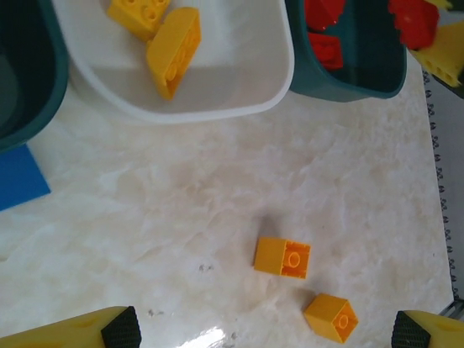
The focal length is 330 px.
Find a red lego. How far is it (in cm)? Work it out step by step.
Position in the image: (417, 16)
Edge pixels: (394, 24), (436, 24)
Size in pixels = 436 - 394 = 42 px
Actual size ~ 3.2 cm
Depth = focal length * actual size / size in pixels = 330 * 3.2 / 42 = 25.1 cm
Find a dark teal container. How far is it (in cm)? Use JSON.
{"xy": [374, 69], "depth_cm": 39.2}
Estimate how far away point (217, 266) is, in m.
0.290
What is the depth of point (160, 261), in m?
0.260
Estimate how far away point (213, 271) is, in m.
0.288
